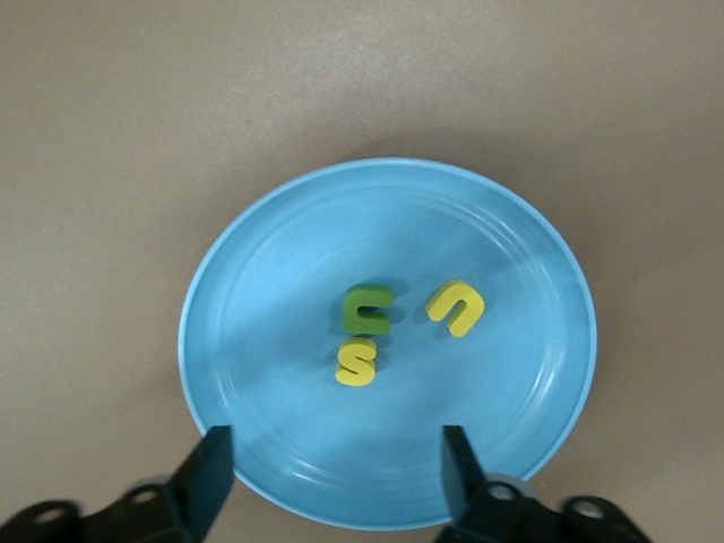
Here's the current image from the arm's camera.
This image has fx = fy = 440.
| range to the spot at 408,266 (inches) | 8 |
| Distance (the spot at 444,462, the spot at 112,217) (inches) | 7 |
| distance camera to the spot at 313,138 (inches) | 8 |
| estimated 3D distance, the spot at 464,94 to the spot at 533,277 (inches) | 4 |
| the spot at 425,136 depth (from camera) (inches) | 8 |
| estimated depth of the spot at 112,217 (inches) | 8 |
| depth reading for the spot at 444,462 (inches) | 6 |
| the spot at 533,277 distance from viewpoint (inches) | 8 |
